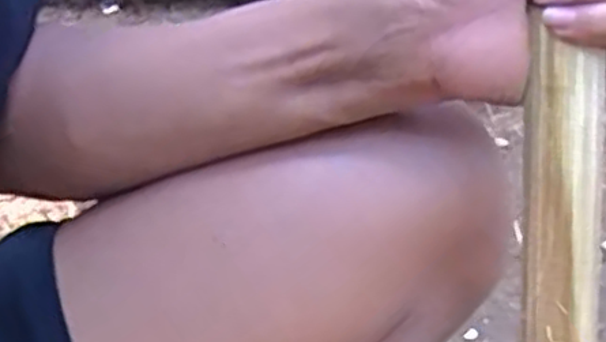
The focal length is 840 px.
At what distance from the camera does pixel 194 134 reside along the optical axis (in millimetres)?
359

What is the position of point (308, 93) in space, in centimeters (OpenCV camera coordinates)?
(0.2, -3.1, 33.5)

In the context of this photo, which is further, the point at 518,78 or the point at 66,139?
the point at 66,139

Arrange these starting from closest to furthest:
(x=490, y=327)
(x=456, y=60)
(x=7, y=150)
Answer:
1. (x=456, y=60)
2. (x=7, y=150)
3. (x=490, y=327)

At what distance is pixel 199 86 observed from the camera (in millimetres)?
356

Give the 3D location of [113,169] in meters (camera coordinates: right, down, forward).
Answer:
(-0.083, -0.001, 0.374)

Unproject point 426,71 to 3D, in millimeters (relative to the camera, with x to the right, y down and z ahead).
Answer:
(46, -37, 312)

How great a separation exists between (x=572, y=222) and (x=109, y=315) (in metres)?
0.193

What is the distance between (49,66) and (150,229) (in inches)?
3.44

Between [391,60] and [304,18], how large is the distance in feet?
0.132

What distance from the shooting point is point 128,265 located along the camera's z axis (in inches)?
14.26

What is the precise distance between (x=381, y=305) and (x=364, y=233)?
0.033m

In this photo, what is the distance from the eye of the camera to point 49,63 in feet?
1.254

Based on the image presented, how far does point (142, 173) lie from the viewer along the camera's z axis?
1.234 feet

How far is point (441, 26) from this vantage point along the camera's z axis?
302 millimetres

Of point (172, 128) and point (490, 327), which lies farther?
point (490, 327)

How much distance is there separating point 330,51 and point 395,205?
2.58 inches

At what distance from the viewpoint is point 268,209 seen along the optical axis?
13.67 inches

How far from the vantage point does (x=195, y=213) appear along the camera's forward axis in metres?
0.360

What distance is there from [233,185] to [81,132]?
0.070 meters

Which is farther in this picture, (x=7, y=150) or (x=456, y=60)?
(x=7, y=150)

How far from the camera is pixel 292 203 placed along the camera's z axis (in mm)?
343

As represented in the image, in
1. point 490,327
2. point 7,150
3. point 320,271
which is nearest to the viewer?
point 320,271
